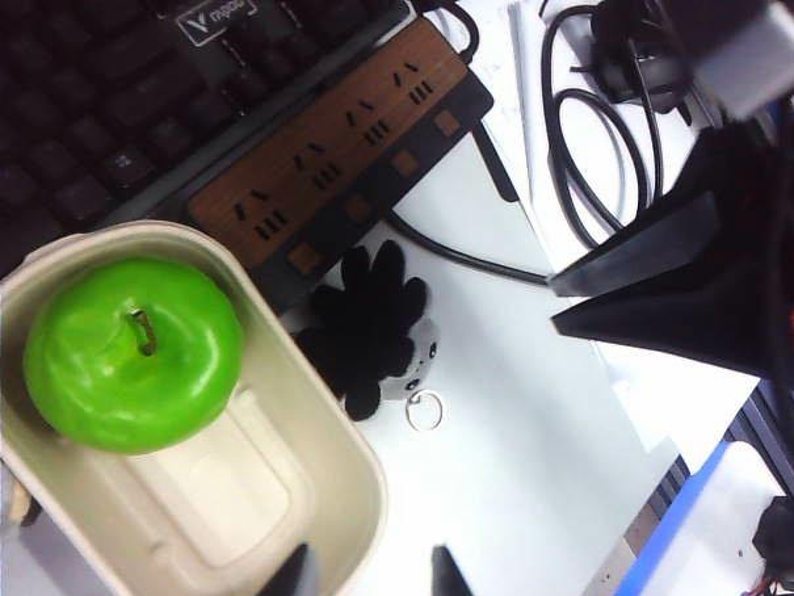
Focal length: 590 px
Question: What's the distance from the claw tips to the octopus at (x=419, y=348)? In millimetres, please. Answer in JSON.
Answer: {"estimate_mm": 207}

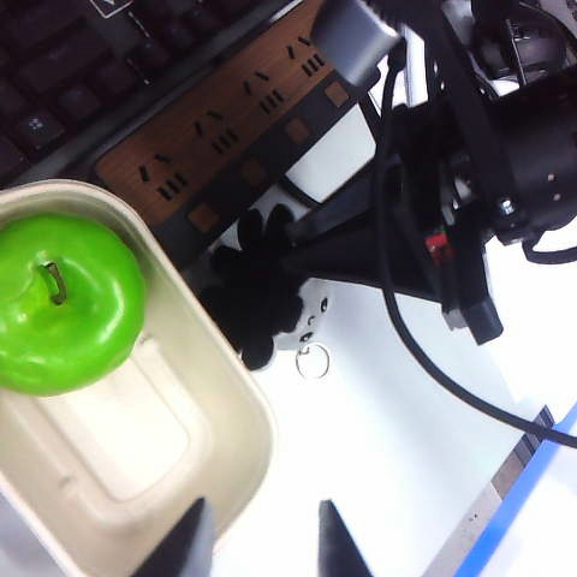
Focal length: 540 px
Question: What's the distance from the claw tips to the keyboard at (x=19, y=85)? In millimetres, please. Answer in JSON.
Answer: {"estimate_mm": 243}

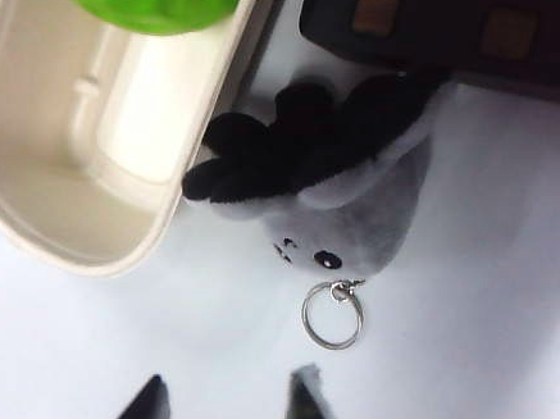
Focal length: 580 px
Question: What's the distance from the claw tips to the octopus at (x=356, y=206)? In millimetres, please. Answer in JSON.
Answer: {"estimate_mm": 85}

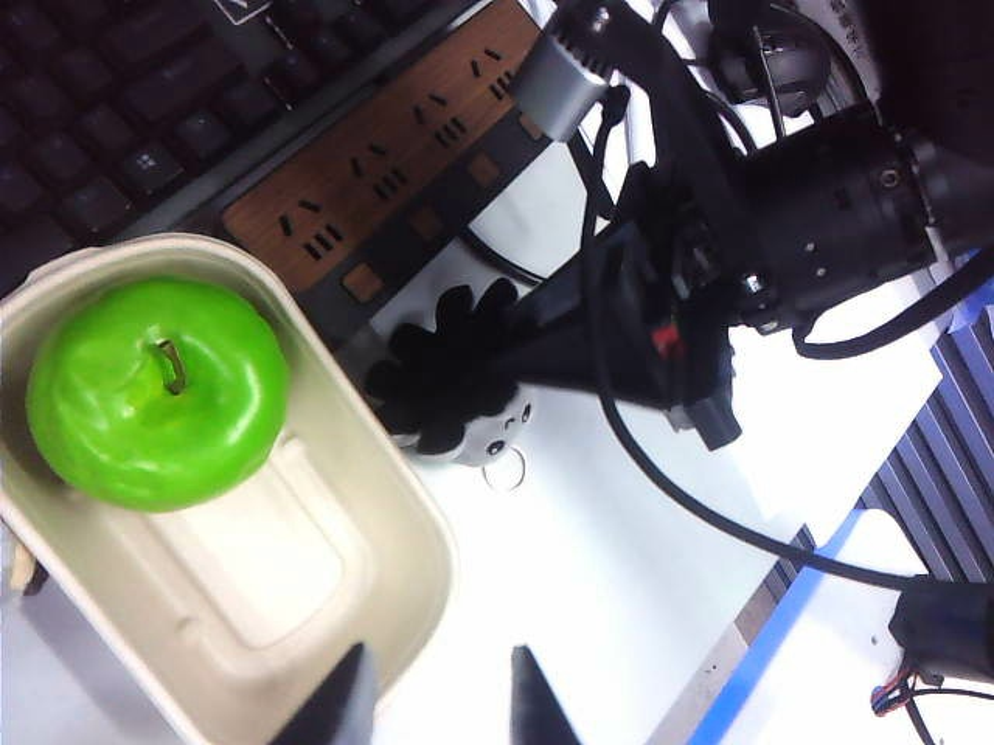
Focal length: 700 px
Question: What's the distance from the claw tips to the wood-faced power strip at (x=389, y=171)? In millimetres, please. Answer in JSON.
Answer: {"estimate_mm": 255}

